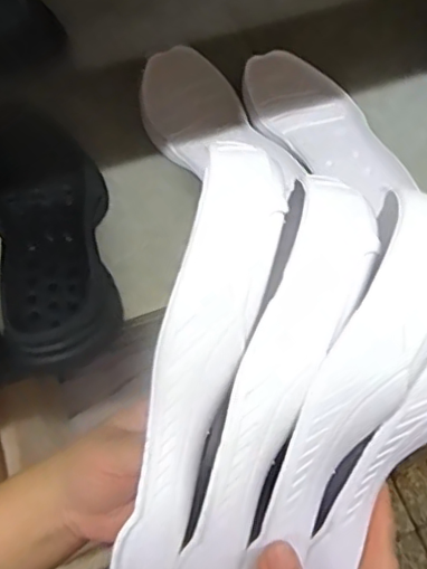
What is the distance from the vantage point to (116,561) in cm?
28.2

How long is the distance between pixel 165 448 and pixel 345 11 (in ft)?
2.26

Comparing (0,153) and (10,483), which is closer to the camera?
(10,483)

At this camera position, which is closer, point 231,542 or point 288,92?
point 231,542

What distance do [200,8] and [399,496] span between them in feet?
3.30

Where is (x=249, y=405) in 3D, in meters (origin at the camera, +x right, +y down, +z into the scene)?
(0.015, 0.049, 0.269)

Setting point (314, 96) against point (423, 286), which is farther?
point (314, 96)

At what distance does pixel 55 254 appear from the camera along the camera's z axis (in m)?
0.61

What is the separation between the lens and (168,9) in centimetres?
86.0

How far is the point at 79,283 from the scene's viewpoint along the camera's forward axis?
0.59 meters

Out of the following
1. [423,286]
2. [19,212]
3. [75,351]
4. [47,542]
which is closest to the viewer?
[423,286]

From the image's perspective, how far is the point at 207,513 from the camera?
0.903ft

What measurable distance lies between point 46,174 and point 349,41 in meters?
0.40

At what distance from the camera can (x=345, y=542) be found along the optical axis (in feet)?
0.94

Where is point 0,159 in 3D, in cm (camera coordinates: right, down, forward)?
(-21.9, -12.9, 67.2)

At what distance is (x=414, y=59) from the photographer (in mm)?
764

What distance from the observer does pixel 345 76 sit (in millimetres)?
782

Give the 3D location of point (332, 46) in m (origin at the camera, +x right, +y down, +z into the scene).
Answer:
(0.148, -0.296, 0.782)

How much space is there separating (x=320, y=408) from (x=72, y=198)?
1.461 feet

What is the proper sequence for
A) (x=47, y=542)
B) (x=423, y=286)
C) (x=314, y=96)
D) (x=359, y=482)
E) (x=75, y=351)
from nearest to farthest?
(x=423, y=286)
(x=359, y=482)
(x=47, y=542)
(x=75, y=351)
(x=314, y=96)

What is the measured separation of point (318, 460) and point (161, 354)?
7.8 cm

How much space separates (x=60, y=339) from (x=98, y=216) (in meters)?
0.17

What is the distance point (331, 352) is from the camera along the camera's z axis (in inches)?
10.28
